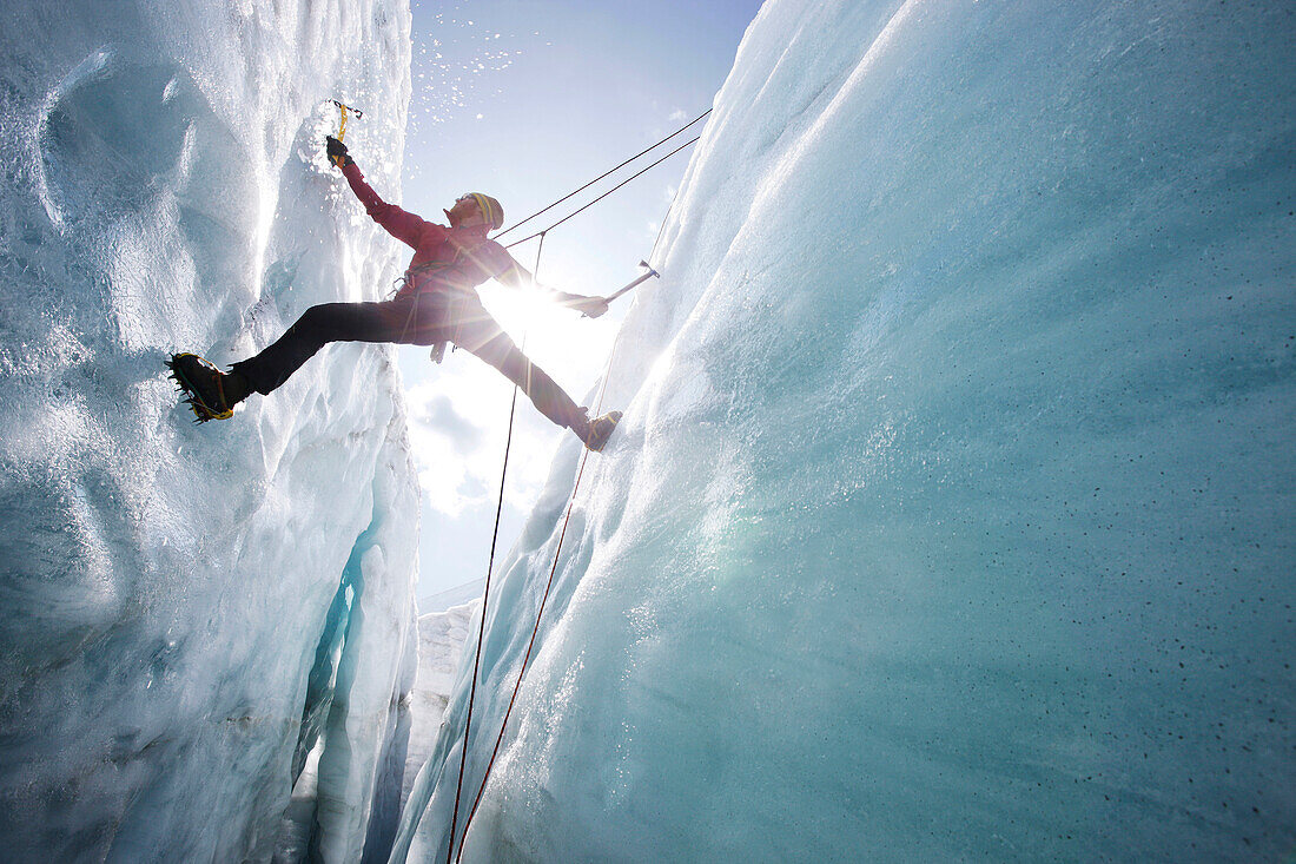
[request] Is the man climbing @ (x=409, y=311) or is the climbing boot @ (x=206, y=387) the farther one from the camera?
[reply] man climbing
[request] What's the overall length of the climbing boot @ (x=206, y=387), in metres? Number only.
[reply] 0.25
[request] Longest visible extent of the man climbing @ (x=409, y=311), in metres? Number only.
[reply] 1.80
